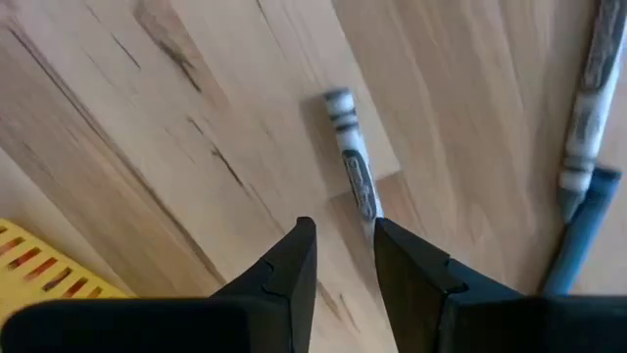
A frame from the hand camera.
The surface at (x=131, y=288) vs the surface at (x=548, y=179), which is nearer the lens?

The surface at (x=548, y=179) is nearer the lens.

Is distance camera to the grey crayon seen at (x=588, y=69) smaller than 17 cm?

Yes.

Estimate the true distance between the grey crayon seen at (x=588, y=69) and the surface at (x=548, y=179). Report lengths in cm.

Estimated: 3.9 cm.

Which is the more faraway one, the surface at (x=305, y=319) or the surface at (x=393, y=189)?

Probably the surface at (x=393, y=189).

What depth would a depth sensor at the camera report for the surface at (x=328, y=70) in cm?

Looks like 10.3 cm.

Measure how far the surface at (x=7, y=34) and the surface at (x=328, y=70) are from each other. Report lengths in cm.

Somewhere around 10.5 cm.

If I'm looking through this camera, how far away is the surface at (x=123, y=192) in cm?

That's 12.5 cm.

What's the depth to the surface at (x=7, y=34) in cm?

I'd estimate 10.3 cm.

